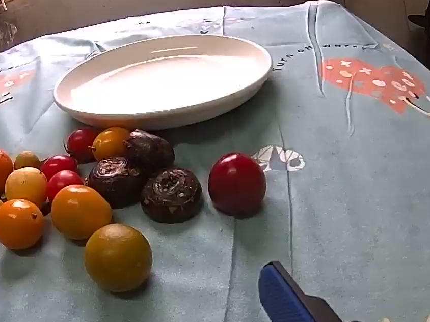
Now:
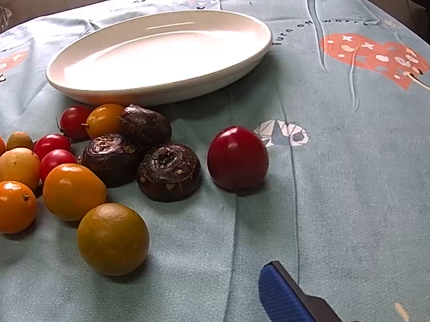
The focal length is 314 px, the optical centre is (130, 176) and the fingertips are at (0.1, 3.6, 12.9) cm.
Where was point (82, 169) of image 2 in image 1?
[88, 190]
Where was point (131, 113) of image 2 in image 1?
[136, 138]
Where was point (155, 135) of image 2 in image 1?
[158, 159]
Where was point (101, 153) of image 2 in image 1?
[107, 176]
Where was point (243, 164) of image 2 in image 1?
[242, 188]
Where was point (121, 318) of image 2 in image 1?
out of view
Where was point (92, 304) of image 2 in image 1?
[97, 318]
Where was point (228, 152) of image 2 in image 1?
[228, 177]
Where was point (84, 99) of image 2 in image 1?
[90, 122]
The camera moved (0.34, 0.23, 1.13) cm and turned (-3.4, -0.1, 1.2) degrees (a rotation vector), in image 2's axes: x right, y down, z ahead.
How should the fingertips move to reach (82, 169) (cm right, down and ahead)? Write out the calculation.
In image 1: (88, 190)
Lens distortion: small
With the camera's turn undone = (88, 190) rotated by (3.4, 0.1, -1.2) degrees = (89, 172)
Disparity in x = 89 − 82 = 7 px, too small to triangulate
Depth by eye ≈ 20.0 cm
Right of the camera = (x − centre x) × depth / focal length = (82 − 130) × 20.0 / 314 = -3.1 cm
Down from the camera = (y − centre y) × depth / focal length = (169 − 176) × 20.0 / 314 = -0.4 cm
Offset = (right, down, depth) − fingertips = (-3.1, -0.4, 20.0) − (0.1, 3.6, 12.9) = (-3.2, -4.0, 7.1) cm
If I closed now, would that point be between the fingertips? no
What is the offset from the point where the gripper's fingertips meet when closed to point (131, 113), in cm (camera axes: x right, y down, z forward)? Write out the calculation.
In image 1: (136, 138)
Lens distortion: small
With the camera's turn undone = (136, 138) rotated by (3.4, 0.1, -1.2) degrees = (136, 119)
Disparity in y = 119 − 113 = 6 px, too small to triangulate
Depth by eye ≈ 22.4 cm
Right of the camera = (x − centre x) × depth / focal length = (131 − 130) × 22.4 / 314 = 0.1 cm
Down from the camera = (y − centre y) × depth / focal length = (113 − 176) × 22.4 / 314 = -4.5 cm
Offset = (right, down, depth) − fingertips = (0.1, -4.5, 22.4) − (0.1, 3.6, 12.9) = (0.0, -8.1, 9.5) cm
If I closed now, would that point be between the fingertips? no
